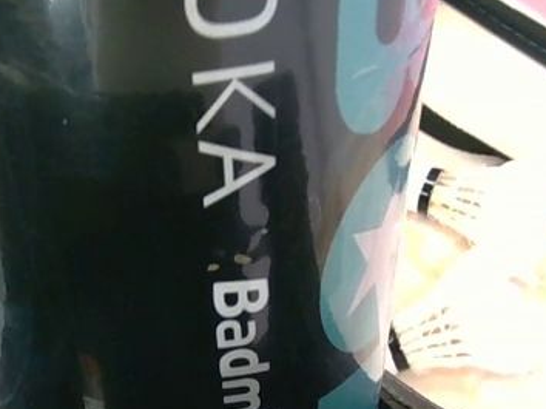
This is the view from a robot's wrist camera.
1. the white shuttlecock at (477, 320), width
5.7 cm
